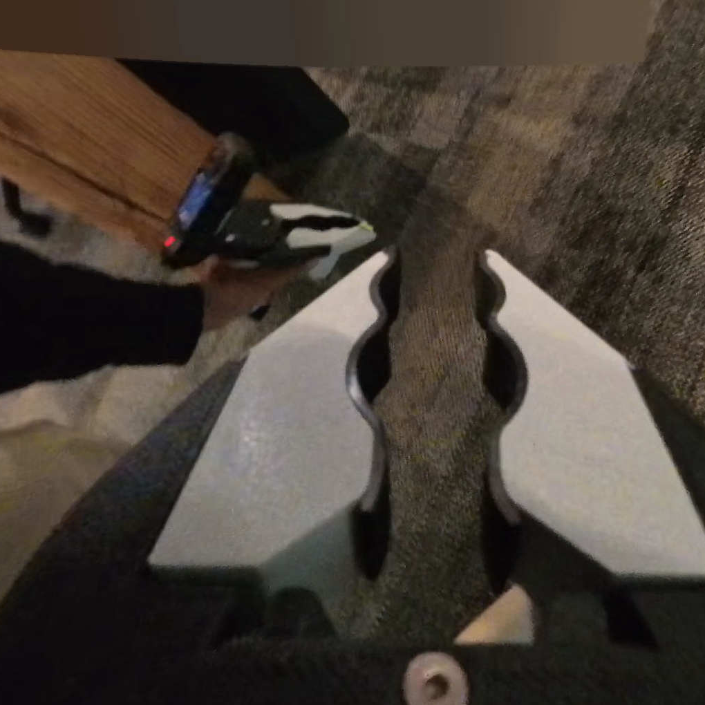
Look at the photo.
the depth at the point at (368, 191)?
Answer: That's 998 millimeters.
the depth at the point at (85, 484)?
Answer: That's 709 millimeters.
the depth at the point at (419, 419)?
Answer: That's 844 millimeters.
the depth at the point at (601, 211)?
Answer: That's 765 millimeters.
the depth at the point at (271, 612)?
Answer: That's 64 millimeters.
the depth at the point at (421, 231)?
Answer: That's 920 millimeters.
